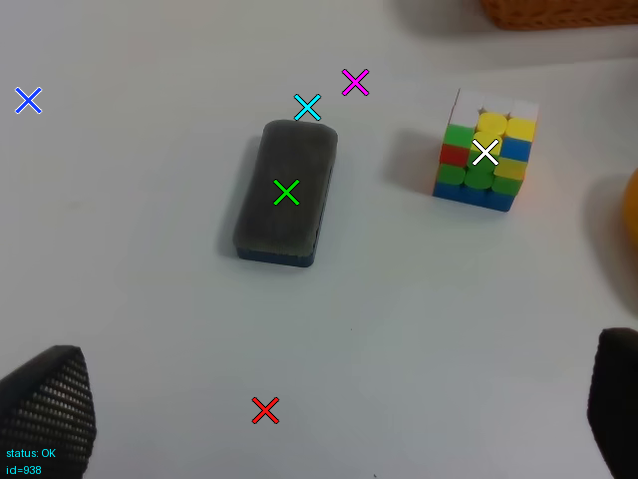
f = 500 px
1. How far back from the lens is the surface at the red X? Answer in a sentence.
The camera's distance to the surface at the red X comes out to 240 mm.
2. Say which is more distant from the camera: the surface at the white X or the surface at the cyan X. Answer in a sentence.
Between the surface at the white X and the surface at the cyan X, the one lying at greater depth is the surface at the cyan X.
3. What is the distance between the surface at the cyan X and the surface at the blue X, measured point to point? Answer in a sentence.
The vector from the surface at the cyan X to the surface at the blue X has a length of 182 mm.
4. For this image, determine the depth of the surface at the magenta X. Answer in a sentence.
From the lens, the surface at the magenta X is about 335 mm away.
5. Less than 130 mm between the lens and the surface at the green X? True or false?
False
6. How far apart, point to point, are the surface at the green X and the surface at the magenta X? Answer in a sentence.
The distance separating the surface at the green X and the surface at the magenta X is roughly 104 mm.
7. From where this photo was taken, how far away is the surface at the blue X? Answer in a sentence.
The surface at the blue X is at a depth of 329 mm.
